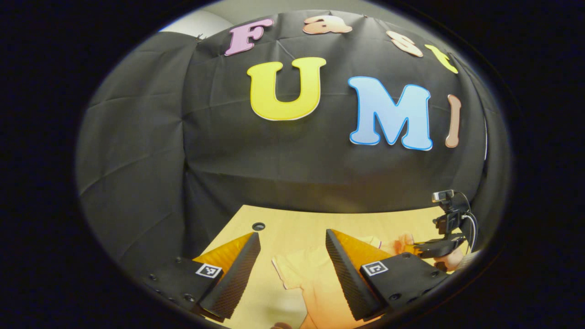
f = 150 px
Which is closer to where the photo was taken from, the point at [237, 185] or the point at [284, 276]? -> the point at [284, 276]
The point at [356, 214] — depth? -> 62.3 centimetres
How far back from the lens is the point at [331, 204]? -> 64.3 centimetres
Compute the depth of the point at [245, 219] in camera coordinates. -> 61.7 centimetres
